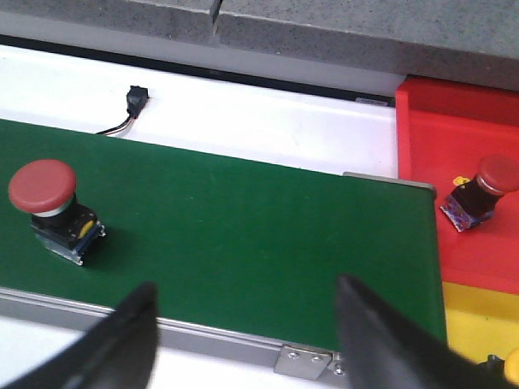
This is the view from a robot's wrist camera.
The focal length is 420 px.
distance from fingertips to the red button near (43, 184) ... 7.2 inches
